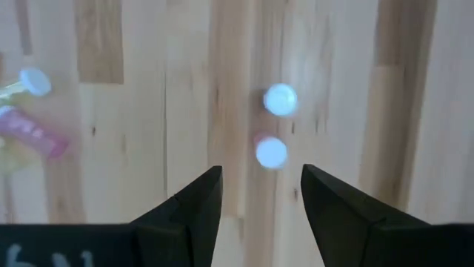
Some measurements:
- approach-axis distance from the fingertips to the white cap near column 280, row 97: 96 millimetres
- viewer distance to the pink bottle near column 18, row 127: 249 millimetres
- the white cap near column 280, row 97 alignment move from the tool axis: right: 22 millimetres, up: 16 millimetres
- the pink bottle near column 18, row 127 L-R distance from jaws: left: 243 millimetres
